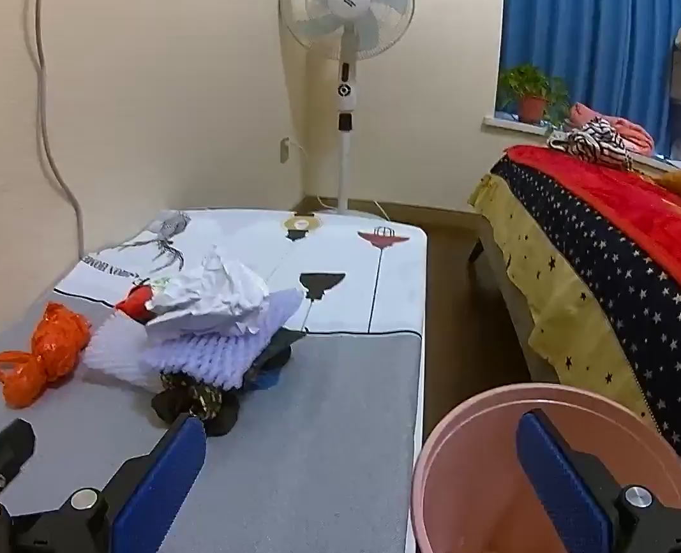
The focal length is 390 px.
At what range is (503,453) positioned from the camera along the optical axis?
1.070 feet

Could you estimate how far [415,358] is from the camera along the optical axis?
339 millimetres

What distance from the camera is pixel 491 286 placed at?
49.60 inches

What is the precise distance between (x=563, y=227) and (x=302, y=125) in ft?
4.07

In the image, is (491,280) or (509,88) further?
(509,88)

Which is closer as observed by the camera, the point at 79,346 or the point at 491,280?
the point at 79,346

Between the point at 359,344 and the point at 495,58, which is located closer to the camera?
the point at 359,344

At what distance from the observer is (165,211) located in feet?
2.25

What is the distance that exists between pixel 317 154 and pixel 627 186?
49.82 inches

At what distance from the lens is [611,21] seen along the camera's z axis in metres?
1.51

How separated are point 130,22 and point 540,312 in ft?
2.76

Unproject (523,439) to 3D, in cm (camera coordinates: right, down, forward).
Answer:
(5.3, 4.6, 9.8)

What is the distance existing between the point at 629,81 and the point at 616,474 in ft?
7.96

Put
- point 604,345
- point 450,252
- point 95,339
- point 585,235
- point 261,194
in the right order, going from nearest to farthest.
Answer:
point 95,339, point 604,345, point 585,235, point 261,194, point 450,252

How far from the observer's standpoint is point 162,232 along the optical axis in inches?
24.70

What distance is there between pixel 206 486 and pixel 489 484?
27.9cm

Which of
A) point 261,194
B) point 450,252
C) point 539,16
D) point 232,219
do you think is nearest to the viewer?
point 232,219

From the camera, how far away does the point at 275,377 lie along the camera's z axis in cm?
32.1

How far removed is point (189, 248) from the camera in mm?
566

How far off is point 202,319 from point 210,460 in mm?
99

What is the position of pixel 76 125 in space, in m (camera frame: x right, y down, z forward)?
(-0.369, -0.220, 0.429)

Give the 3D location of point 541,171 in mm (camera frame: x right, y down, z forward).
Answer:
(414, -228, 722)

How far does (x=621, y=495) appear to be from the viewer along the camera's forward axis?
2.19 inches
